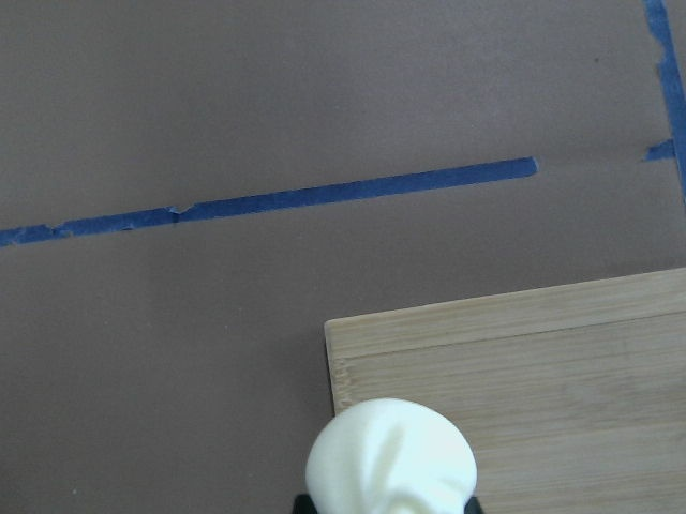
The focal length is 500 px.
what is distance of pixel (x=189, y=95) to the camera around 290 mm
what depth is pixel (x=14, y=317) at around 287 mm
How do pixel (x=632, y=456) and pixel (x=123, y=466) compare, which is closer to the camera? pixel (x=632, y=456)
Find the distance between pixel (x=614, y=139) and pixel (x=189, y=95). around 235 mm
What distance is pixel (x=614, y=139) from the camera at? around 255 mm
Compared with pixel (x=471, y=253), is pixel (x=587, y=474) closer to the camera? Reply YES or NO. YES
